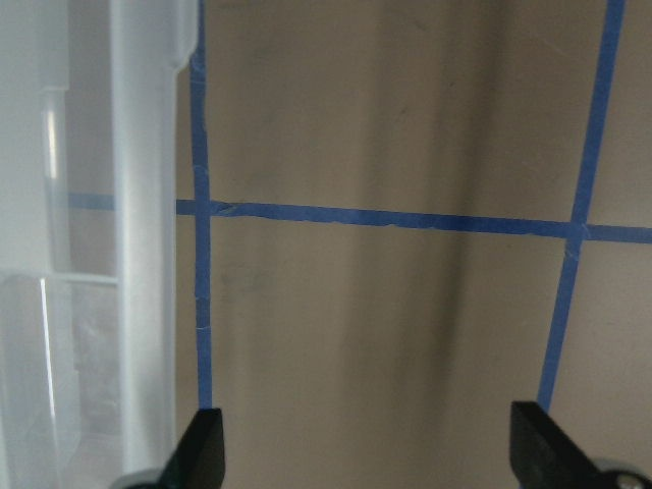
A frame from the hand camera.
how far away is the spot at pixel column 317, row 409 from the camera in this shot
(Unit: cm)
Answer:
Roughly 33.8 centimeters.
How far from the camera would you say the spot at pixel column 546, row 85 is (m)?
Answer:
That's 0.276 meters.
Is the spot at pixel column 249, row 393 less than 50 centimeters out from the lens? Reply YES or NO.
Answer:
YES.
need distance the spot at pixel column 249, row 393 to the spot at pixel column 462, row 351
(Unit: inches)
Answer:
That's roughly 6.0 inches.
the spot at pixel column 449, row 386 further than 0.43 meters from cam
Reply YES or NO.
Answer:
NO.
